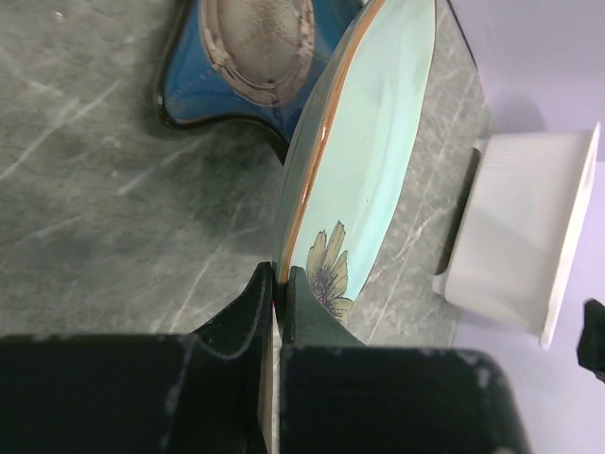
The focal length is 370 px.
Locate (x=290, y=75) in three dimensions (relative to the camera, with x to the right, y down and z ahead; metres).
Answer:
(-0.008, -0.112, 0.269)

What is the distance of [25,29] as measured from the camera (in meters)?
0.157

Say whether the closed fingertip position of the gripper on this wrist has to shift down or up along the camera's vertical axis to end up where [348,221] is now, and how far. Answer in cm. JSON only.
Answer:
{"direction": "up", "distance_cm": 2.2}

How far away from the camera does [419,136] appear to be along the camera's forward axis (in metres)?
0.470

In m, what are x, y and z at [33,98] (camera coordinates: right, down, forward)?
(-0.120, -0.059, 0.164)

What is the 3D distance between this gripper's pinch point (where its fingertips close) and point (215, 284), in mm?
131

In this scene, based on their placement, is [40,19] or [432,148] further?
[432,148]

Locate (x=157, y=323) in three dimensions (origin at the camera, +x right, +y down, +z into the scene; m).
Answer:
(-0.092, 0.060, 0.236)

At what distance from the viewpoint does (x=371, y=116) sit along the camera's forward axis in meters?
0.184

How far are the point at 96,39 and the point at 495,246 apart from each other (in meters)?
0.569

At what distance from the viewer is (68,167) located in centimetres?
18.0

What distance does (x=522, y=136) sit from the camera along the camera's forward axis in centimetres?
59.6

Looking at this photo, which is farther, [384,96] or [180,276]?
[180,276]

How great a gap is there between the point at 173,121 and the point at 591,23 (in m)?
0.540

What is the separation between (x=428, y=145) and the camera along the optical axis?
19.67 inches

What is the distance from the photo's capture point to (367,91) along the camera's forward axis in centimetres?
17.2

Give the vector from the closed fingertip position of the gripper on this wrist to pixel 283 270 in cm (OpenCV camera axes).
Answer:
(0.0, -0.4, -2.1)

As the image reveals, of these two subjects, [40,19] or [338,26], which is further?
[338,26]

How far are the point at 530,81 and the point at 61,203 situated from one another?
700 millimetres

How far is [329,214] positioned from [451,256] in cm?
49.8

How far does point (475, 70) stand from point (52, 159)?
0.606 metres

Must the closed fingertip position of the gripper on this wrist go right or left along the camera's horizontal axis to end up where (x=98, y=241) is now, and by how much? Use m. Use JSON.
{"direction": "left", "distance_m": 0.103}

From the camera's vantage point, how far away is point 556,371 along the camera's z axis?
0.740m

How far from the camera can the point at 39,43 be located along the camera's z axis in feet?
0.531

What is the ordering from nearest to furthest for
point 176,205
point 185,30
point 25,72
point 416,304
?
1. point 25,72
2. point 185,30
3. point 176,205
4. point 416,304

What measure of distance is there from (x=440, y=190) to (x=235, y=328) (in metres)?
0.542

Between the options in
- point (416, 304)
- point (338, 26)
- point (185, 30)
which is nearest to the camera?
point (185, 30)
